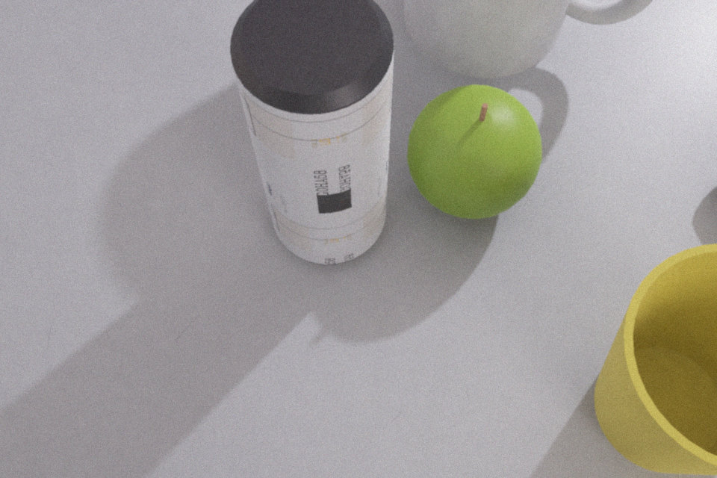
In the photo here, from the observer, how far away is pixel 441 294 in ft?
1.173

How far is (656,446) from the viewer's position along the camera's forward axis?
272 millimetres

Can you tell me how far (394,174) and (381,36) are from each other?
0.447 feet

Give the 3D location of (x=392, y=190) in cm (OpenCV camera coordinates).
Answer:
(1.6, -2.3, 37.9)

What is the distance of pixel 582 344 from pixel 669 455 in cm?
8.2

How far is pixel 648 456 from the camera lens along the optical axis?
29.5cm

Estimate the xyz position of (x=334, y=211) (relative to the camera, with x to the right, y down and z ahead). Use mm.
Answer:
(-10, -11, 310)

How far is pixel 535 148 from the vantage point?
338mm

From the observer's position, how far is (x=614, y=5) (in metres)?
0.377

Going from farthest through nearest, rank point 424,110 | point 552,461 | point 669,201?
point 669,201
point 424,110
point 552,461

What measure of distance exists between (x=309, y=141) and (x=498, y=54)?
0.164 metres

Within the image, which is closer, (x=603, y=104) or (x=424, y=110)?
(x=424, y=110)

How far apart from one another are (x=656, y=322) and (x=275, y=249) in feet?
0.554

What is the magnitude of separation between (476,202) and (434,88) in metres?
0.090

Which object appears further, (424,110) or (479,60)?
(479,60)

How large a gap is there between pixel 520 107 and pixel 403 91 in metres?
0.080

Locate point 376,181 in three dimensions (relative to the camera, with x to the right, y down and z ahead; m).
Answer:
(0.007, -0.022, 0.309)

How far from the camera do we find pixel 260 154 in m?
0.290

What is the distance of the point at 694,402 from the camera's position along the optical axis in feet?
1.092

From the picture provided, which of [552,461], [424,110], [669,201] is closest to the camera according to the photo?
[552,461]

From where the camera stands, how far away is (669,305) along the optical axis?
30.8 cm

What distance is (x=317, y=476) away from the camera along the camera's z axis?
326 mm
